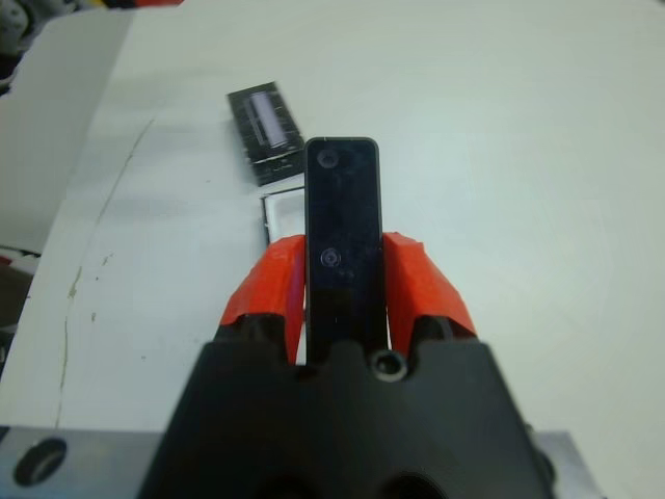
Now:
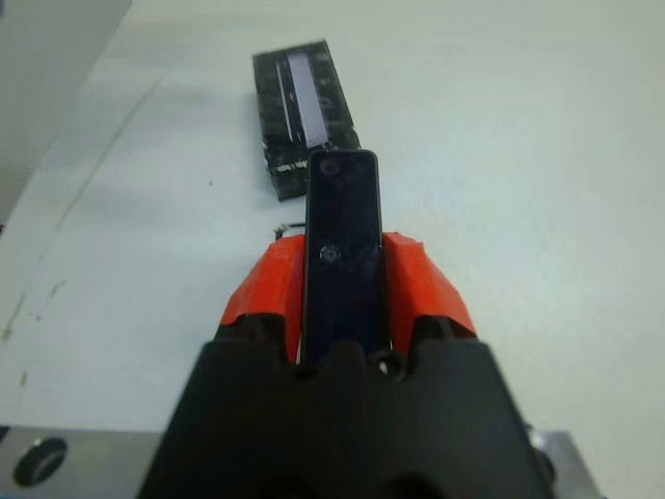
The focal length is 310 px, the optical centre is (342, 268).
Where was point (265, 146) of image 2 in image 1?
[246, 149]
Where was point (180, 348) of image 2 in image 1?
[205, 280]
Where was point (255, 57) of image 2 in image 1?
[228, 95]
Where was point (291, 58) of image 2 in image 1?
[253, 95]
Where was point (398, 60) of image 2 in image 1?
[328, 90]
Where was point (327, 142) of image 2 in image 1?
[285, 144]
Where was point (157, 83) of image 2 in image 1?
[153, 119]
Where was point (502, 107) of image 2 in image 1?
[397, 114]
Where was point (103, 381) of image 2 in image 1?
[154, 307]
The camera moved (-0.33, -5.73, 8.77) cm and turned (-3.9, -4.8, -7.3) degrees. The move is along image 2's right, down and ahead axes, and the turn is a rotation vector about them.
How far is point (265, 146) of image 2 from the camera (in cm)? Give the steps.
In image 1: (246, 149)
Lens distortion: small
Without the rotation = (246, 149) rotated by (3.9, 4.8, 7.3) degrees = (289, 117)
Parallax in y = 117 - 146 = -29 px
Pixels from centre = 117 - 268 = -151 px
Depth = (focal length · move down - pixels from centre · move ahead) / parallax = (310 · (-5.73) - (-151) · 8.77) / (-29) = (-1776.3 - (-1324.27)) / (-29) = -452.03 / (-29) = 15.6 cm
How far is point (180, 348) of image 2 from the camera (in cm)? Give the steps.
In image 1: (205, 280)
Lens distortion: small
Without the rotation = (205, 280) rotated by (3.9, 4.8, 7.3) degrees = (236, 244)
Parallax in y = 244 - 348 = -104 px
Pixels from centre = 244 - 268 = -24 px
Depth = (focal length · move down - pixels from centre · move ahead) / parallax = (310 · (-5.73) - (-24) · 8.77) / (-104) = (-1776.3 - (-210.48)) / (-104) = -1565.82 / (-104) = 15.1 cm
